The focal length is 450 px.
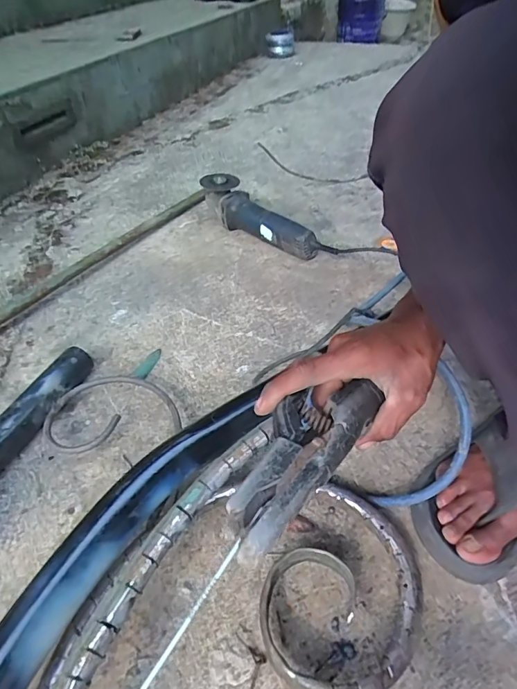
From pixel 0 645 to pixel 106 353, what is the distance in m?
0.420

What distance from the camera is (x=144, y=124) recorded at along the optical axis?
146.1cm

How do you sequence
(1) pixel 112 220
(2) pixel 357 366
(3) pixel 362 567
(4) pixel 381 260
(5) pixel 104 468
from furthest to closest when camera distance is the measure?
(1) pixel 112 220 > (4) pixel 381 260 > (5) pixel 104 468 > (3) pixel 362 567 > (2) pixel 357 366

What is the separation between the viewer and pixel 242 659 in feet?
1.275

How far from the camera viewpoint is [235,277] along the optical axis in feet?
2.711

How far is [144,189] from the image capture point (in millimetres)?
1145

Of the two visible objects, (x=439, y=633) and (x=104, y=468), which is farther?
(x=104, y=468)

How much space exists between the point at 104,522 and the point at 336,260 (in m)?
0.633

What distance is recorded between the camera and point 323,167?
1216 mm

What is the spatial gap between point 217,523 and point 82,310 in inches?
18.01

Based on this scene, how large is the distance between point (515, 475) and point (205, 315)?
0.490 m

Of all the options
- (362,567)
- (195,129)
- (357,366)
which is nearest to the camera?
(357,366)

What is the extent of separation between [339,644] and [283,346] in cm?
38.7

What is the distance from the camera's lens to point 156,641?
15.83 inches

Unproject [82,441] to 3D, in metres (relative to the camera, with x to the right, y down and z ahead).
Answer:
(-0.222, 0.122, 0.572)

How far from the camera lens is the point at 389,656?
360 mm

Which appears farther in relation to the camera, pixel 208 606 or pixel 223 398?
pixel 223 398

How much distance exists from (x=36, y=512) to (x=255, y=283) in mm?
489

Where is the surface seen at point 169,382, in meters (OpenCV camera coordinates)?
(-0.125, 0.053, 0.635)

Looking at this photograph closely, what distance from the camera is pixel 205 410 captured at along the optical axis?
600 millimetres

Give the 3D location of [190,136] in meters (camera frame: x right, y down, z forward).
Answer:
(-0.216, -0.657, 1.432)

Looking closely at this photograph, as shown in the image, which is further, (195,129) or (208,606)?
(195,129)

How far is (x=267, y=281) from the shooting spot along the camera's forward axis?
2.669ft
